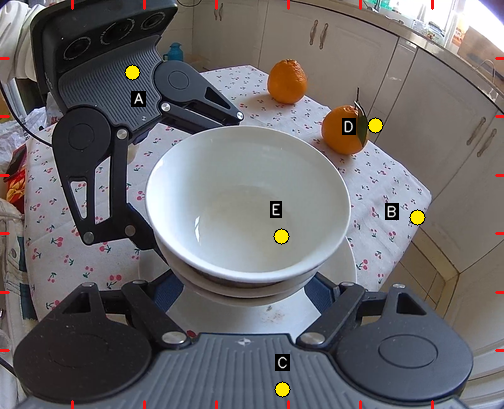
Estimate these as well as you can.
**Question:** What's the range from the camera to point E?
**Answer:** About 14.0cm

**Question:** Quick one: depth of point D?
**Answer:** About 86.5cm

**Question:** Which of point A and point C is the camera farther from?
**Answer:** Point A

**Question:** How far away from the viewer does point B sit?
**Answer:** About 30.1cm

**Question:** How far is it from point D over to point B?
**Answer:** About 75.8cm

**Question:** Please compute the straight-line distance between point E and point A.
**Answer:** About 15.3cm

